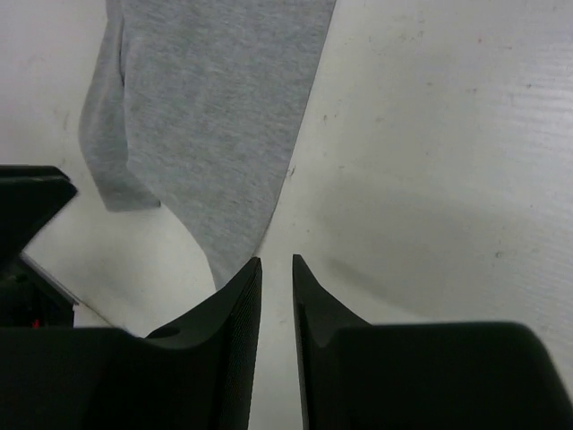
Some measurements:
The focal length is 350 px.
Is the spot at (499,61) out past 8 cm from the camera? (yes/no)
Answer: Yes.
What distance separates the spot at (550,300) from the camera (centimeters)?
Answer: 13.9
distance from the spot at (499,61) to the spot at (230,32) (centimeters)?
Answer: 14.8
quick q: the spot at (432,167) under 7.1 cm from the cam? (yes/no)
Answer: No.
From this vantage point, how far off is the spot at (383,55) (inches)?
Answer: 6.5
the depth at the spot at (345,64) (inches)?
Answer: 7.0
